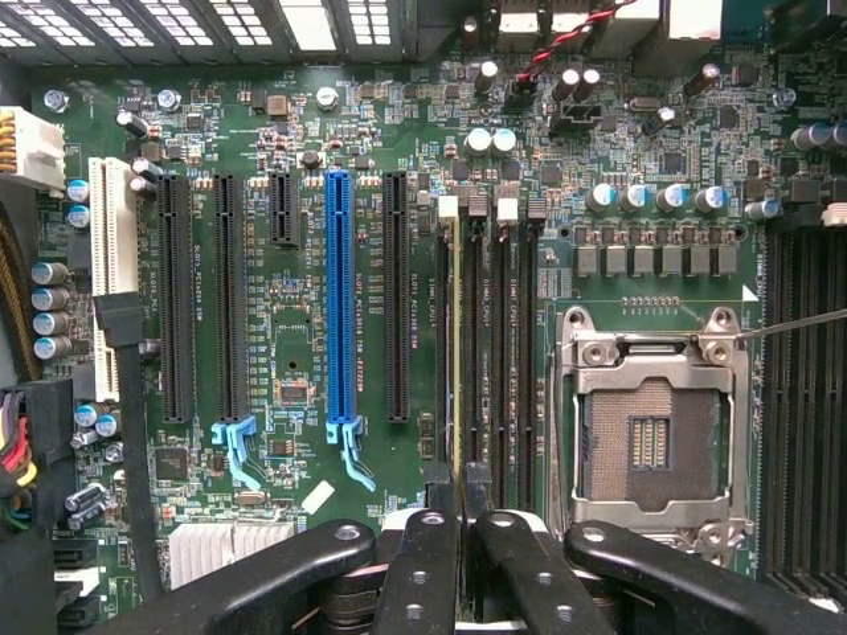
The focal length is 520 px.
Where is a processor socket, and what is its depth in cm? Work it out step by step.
Pixel: (649, 423)
Opposite edges: (558, 437), (748, 432)
Size in the image = √((748 - 558)² + (437 - 432)²) = 190 px
Real size ≈ 7.4 cm
Distance from the camera = focal length × real size / size in the image = 520 × 7.4 / 190 = 20.3 cm
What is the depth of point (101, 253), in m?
0.183
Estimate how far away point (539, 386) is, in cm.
20.0
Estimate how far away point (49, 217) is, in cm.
19.7
